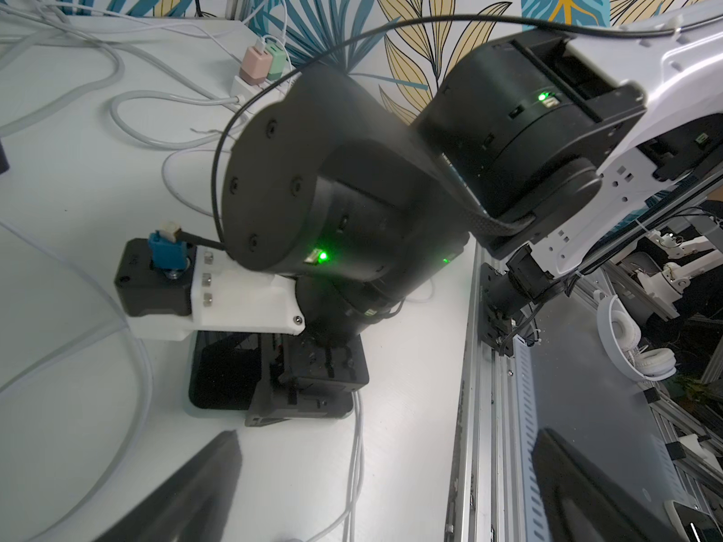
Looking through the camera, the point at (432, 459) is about 13.0 in away.
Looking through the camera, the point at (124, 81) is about 16.8 in away.
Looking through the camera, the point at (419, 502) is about 11.8 in away.
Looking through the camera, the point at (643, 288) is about 43.8 in away.
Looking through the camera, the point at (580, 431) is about 18.8 in away.
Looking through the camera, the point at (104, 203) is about 12.6 in away.
